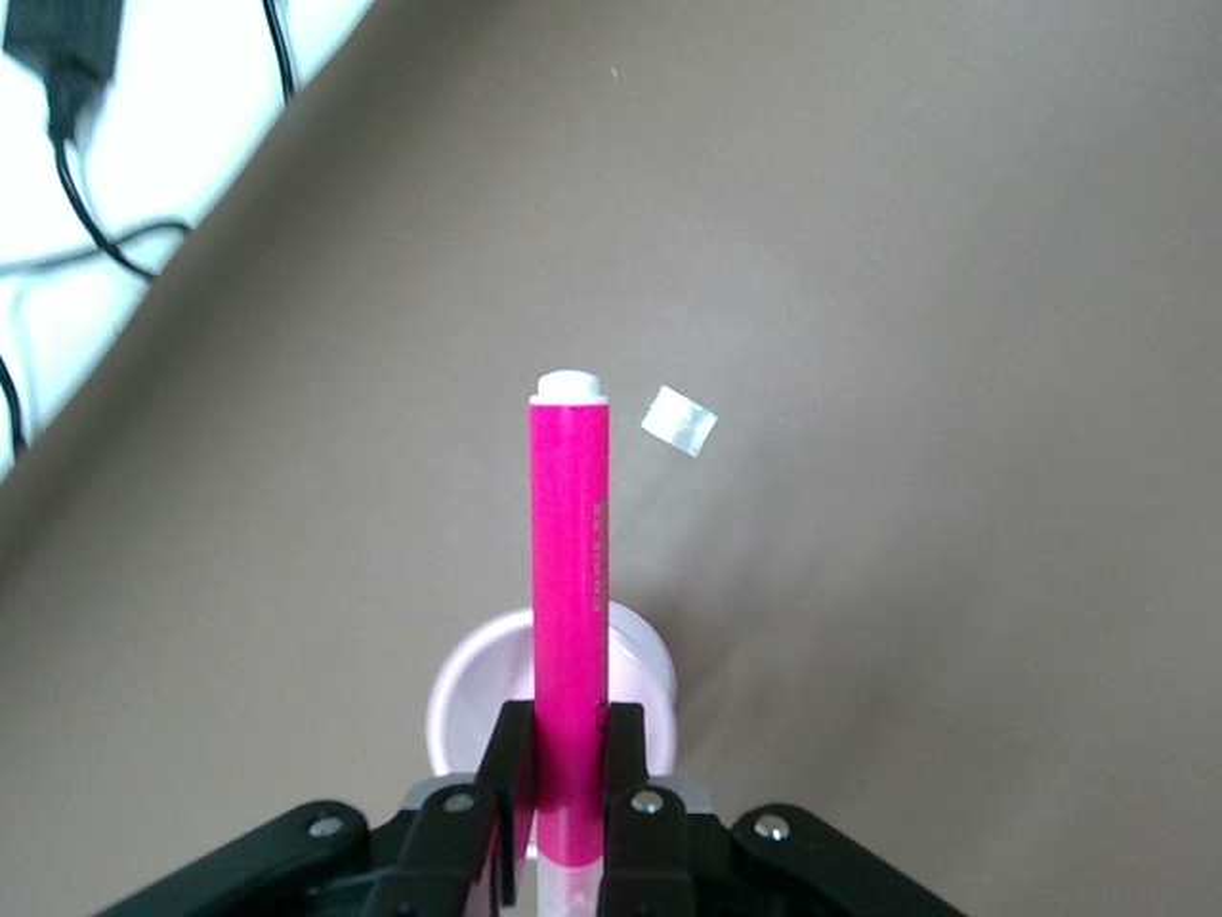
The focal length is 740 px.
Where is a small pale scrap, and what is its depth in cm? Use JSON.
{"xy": [680, 421], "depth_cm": 37.0}
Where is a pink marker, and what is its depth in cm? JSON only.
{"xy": [569, 430], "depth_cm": 13.0}
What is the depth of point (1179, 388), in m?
0.35
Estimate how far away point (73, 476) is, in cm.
40.2
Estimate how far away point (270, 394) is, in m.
0.40
